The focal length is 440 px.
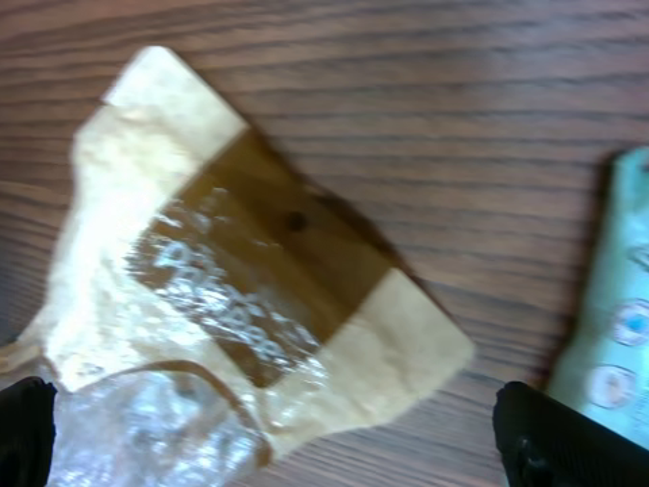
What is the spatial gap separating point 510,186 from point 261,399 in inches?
4.40

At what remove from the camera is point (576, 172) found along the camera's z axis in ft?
0.44

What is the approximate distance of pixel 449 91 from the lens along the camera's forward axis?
0.14 metres

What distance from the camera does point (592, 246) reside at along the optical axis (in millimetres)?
141

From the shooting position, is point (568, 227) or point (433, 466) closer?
point (568, 227)

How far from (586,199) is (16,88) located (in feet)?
0.69

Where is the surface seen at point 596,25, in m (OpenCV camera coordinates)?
(0.073, -0.059, 0.123)

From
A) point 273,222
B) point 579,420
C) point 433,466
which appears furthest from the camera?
point 433,466

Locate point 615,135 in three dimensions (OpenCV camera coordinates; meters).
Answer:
(0.082, -0.030, 0.130)

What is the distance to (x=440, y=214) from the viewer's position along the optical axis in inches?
5.80

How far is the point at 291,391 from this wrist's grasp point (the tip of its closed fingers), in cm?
7.0

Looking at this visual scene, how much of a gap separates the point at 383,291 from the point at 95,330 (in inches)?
4.30

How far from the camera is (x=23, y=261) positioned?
0.19 meters

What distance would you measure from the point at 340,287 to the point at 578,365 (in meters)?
0.07

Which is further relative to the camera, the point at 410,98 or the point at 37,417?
the point at 410,98

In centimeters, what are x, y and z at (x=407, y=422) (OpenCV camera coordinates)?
(3.2, 7.0, 17.4)

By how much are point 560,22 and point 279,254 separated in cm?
10.7

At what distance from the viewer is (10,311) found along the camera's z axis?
0.21 meters

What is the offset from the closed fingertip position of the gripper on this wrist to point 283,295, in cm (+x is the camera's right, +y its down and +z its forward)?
(-0.6, -1.6, 6.0)

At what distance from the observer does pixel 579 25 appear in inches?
4.88

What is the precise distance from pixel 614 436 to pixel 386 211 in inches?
3.59

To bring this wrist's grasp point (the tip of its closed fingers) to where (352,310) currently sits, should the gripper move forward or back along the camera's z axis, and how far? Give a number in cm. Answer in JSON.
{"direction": "forward", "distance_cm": 6.3}

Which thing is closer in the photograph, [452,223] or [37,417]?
[37,417]

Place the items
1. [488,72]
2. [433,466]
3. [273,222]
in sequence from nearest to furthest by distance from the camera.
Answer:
[488,72]
[273,222]
[433,466]

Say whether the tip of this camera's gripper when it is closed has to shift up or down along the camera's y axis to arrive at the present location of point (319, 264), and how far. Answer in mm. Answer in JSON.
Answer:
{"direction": "up", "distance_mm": 27}

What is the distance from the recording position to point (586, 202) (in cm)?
13.7

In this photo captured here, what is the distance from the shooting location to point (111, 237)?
15.7cm
